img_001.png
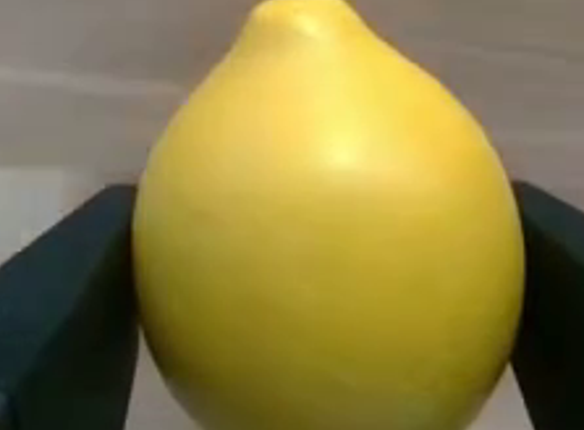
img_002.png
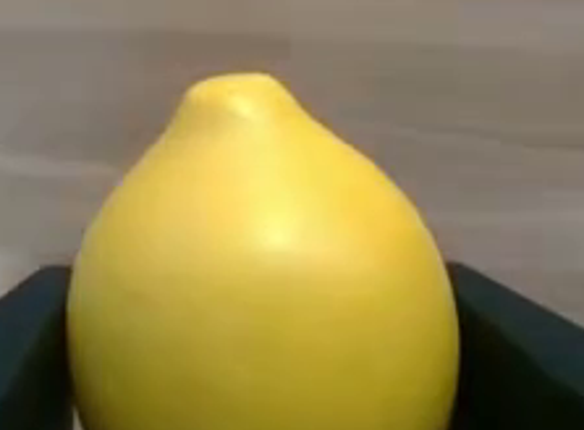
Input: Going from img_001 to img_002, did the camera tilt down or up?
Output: up
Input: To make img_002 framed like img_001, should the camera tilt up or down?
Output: down
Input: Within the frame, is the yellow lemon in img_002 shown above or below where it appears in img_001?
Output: below
